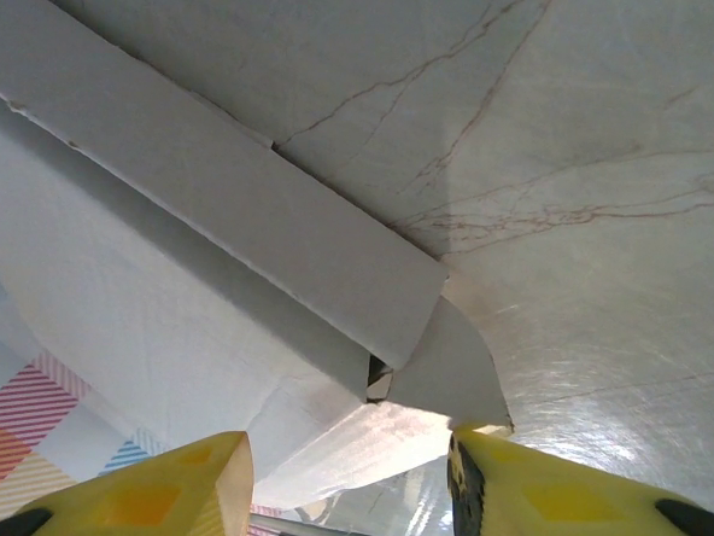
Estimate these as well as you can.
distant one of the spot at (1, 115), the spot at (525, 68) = the spot at (1, 115)
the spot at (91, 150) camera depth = 8 centimeters
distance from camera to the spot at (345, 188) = 10 centimeters
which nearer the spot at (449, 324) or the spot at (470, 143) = the spot at (470, 143)
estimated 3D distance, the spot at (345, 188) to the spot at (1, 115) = 7 centimeters
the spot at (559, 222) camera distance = 8 centimeters
